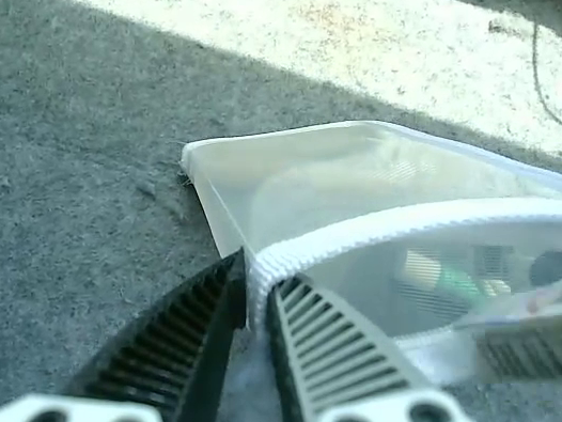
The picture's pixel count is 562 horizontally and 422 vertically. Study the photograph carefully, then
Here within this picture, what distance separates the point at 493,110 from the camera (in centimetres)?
33.5

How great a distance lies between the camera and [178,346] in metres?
0.098

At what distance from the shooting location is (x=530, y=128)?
335 millimetres

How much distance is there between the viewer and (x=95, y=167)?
0.998ft

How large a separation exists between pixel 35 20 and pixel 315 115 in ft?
0.657

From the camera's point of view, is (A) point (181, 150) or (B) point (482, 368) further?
(A) point (181, 150)

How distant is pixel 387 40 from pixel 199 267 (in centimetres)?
20.3

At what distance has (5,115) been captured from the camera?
305 millimetres

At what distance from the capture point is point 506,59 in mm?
343

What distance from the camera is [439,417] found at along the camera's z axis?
0.077 metres

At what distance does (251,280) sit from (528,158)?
274 millimetres

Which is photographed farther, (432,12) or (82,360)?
(432,12)

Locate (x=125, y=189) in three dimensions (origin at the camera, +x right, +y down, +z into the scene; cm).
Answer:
(-9.9, -1.4, 30.3)

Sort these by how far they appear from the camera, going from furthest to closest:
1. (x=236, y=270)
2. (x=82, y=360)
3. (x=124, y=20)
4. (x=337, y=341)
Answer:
(x=124, y=20)
(x=82, y=360)
(x=236, y=270)
(x=337, y=341)

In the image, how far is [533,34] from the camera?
34.8cm

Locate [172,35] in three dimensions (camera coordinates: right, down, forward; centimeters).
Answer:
(-7.4, -12.0, 32.5)

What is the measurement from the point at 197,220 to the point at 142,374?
0.708ft
